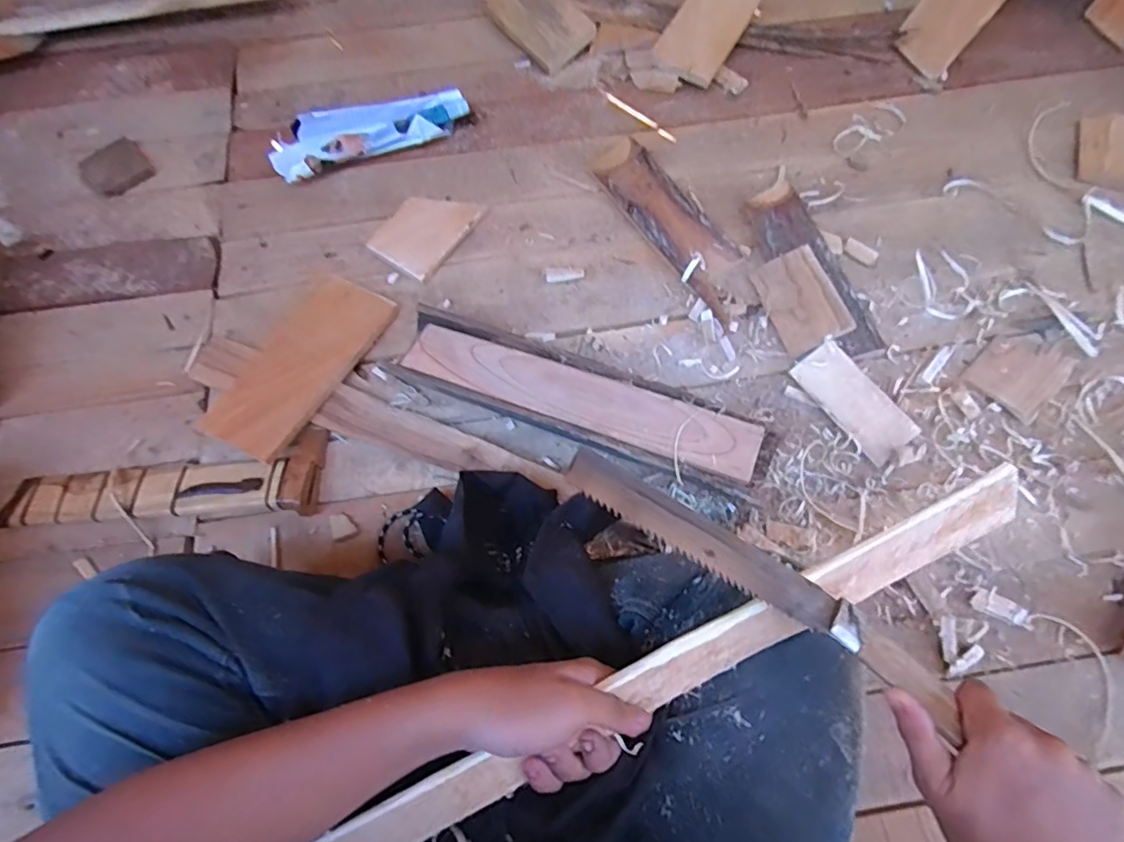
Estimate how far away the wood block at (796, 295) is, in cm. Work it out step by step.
Edges: (776, 257), (823, 342)
True span: about 11.4 cm
Span in pixels = sqrt((823 - 776)^2 + (342 - 257)^2) = 97 px
Focal length: about 560 px
Depth = focal length * true span / span in pixels = 560 * 11.4 / 97 = 65.8 cm
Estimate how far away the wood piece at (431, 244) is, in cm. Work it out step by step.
Edges: (471, 203), (406, 275)
True span: about 12.4 cm
Span in pixels = sqrt((471 - 406)^2 + (275 - 203)^2) = 97 px
Depth = focal length * true span / span in pixels = 560 * 12.4 / 97 = 71.6 cm
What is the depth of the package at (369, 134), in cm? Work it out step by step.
Edges: (267, 157), (465, 99)
True span: about 28.5 cm
Span in pixels = sqrt((465 - 267)^2 + (157 - 99)^2) = 206 px
Depth = focal length * true span / span in pixels = 560 * 28.5 / 206 = 77.5 cm
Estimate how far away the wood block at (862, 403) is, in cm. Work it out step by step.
Edges: (806, 355), (901, 450)
True span: about 14.8 cm
Span in pixels = sqrt((901 - 806)^2 + (450 - 355)^2) = 134 px
Depth = focal length * true span / span in pixels = 560 * 14.8 / 134 = 61.9 cm
